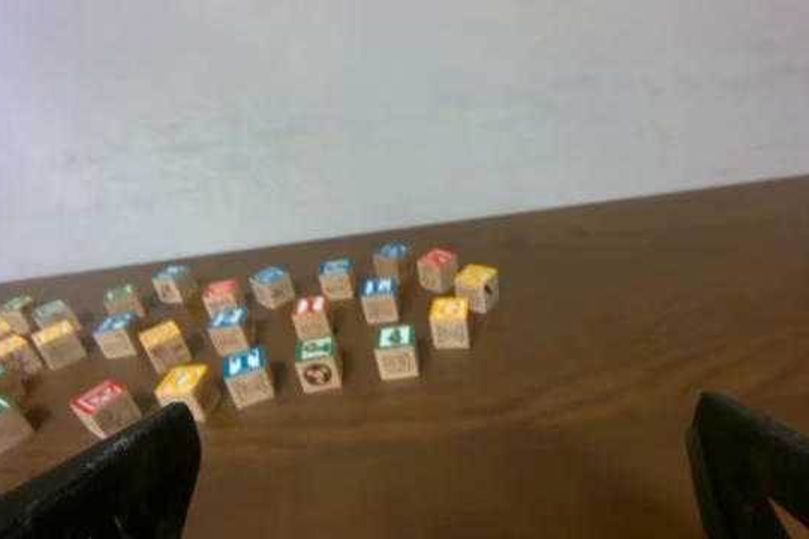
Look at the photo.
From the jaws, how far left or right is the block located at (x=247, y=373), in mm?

140 mm left.

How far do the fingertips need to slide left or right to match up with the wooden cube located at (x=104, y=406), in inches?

9.4 in left.

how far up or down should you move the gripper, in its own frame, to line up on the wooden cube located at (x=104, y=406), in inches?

6.5 in down.

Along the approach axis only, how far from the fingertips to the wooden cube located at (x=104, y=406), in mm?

201 mm.

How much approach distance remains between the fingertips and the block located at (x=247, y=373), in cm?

22.3 cm.

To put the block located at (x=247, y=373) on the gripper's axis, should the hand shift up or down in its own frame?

Down.

